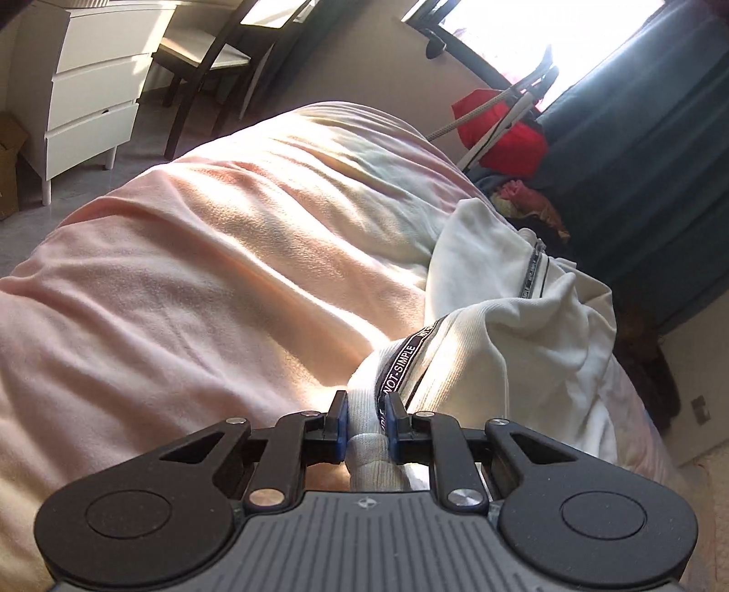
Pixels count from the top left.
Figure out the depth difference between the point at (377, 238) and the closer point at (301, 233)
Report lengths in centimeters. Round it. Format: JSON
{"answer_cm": 8}
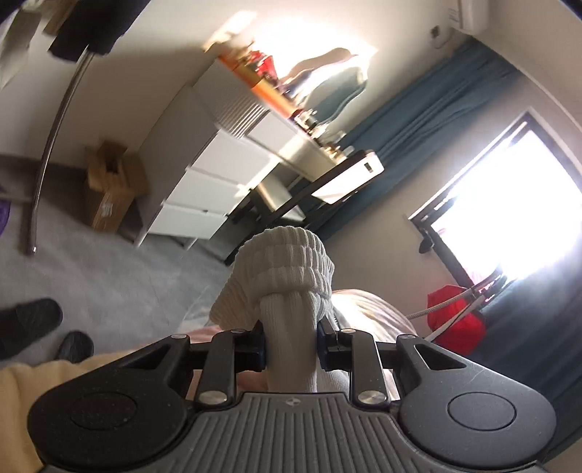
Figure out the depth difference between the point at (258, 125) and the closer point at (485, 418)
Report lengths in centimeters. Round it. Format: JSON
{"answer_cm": 86}
